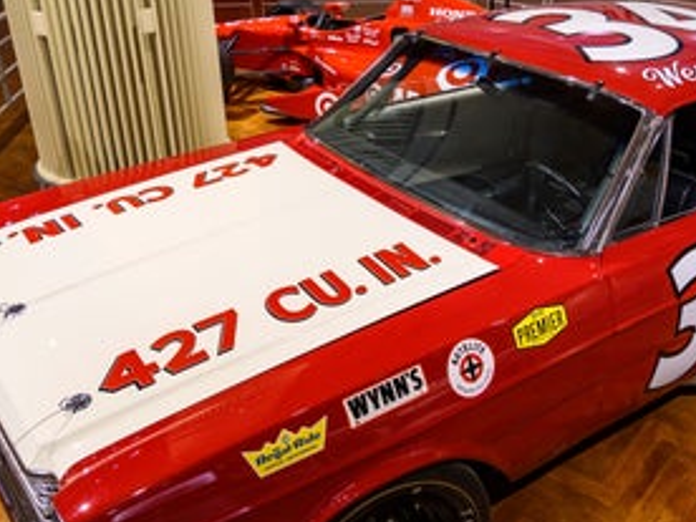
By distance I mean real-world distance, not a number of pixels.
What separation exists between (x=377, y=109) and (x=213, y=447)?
1618 millimetres

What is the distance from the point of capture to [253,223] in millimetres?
2309

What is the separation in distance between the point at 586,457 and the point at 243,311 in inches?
59.4

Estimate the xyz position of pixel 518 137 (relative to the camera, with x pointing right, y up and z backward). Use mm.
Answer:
(579, 419, -2449)

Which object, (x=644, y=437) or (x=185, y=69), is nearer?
(x=644, y=437)

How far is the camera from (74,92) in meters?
3.83

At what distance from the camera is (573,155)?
7.54 feet

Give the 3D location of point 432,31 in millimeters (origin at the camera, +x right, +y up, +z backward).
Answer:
(333, 891, -2825)

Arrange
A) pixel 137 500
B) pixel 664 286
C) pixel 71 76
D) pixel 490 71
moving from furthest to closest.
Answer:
1. pixel 71 76
2. pixel 490 71
3. pixel 664 286
4. pixel 137 500

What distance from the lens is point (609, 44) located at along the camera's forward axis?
2479 millimetres

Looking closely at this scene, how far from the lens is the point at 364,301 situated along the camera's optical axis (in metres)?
1.93

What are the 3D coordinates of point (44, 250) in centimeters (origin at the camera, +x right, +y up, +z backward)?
(-86, 4, -229)

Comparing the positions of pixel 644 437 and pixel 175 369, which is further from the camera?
pixel 644 437

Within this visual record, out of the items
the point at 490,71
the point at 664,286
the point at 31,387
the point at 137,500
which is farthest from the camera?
the point at 490,71

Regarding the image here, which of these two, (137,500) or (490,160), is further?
(490,160)

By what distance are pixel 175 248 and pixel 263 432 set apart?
0.78 meters

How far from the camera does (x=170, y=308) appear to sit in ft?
6.41

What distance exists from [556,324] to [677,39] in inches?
51.0

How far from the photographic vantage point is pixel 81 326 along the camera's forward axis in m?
1.94

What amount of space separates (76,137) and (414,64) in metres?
1.97

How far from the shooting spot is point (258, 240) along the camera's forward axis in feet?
7.26

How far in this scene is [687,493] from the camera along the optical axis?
8.32 feet

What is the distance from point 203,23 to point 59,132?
2.99ft
